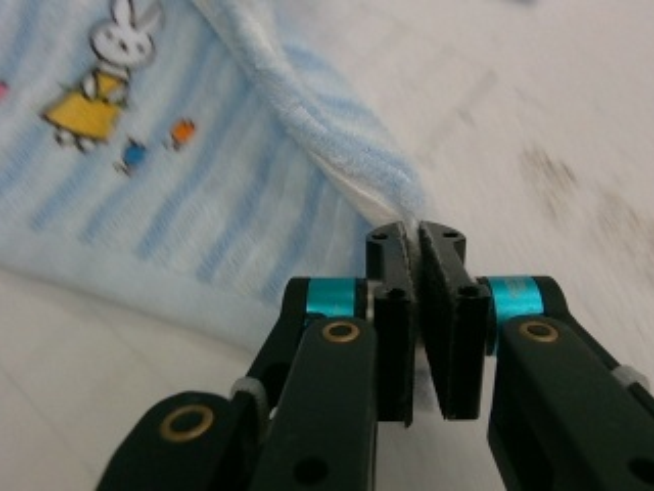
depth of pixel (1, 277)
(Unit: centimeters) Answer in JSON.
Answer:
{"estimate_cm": 12.9}
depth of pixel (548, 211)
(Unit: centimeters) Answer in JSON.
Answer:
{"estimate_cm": 12.5}
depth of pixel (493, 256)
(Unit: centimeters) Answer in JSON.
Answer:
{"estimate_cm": 12.1}
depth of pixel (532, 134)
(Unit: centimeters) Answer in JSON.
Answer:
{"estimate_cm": 13.7}
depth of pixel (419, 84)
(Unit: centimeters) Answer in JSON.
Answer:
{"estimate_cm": 14.8}
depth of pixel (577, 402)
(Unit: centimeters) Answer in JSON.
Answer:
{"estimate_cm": 5.2}
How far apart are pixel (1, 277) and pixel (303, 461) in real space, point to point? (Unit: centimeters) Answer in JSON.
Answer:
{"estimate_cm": 11.9}
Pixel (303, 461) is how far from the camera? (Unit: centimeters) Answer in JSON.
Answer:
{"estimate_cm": 4.8}
